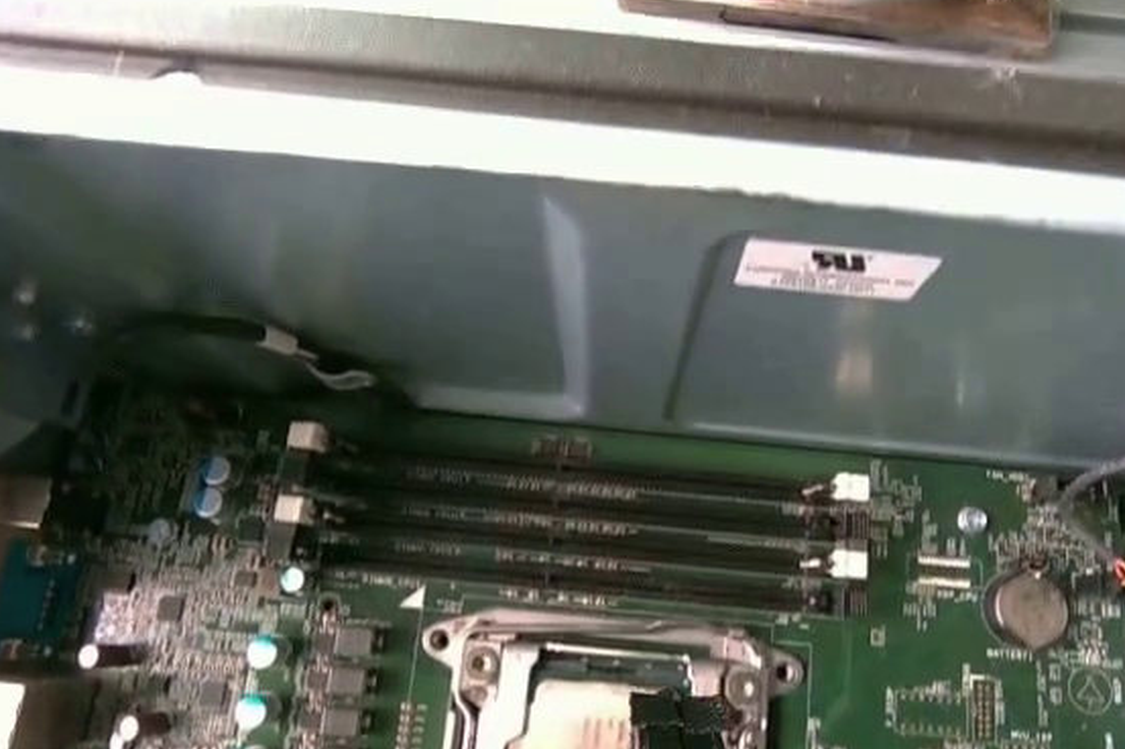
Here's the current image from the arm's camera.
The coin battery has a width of 2.2 centimeters.
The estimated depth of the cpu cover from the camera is 21.3 centimeters.
